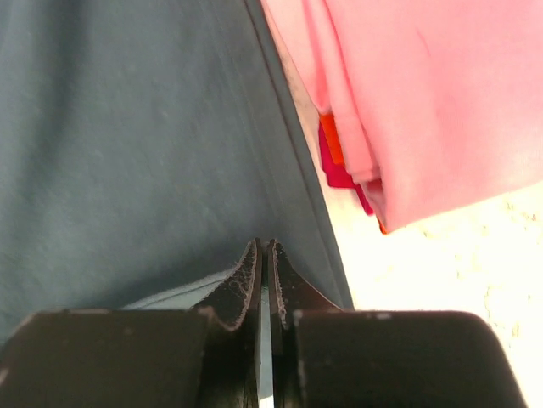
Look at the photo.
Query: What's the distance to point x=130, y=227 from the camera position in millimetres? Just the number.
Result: 189
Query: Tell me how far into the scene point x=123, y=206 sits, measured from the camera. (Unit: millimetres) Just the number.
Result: 188
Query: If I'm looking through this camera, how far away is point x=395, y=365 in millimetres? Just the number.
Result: 31
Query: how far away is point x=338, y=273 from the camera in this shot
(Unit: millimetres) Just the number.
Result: 197
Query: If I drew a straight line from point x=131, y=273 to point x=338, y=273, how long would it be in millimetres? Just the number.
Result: 122
